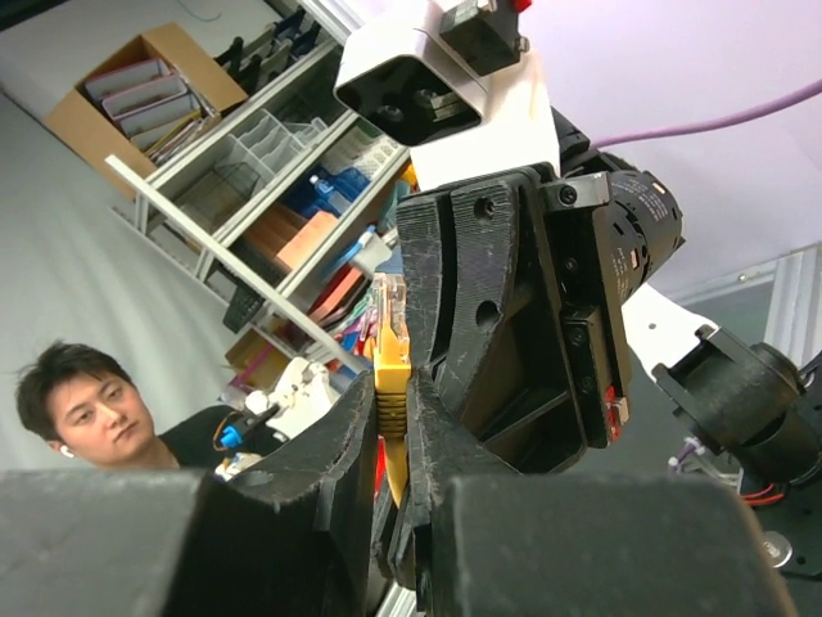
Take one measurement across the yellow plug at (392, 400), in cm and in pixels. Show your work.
Physical size ≈ 6.7 cm
Edge pixels: (390, 275), (394, 501)
Size in the image = √((394 − 390)² + (501 − 275)²) = 226 px
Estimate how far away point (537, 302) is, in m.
0.165
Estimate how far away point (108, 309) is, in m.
2.038
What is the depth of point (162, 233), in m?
2.129
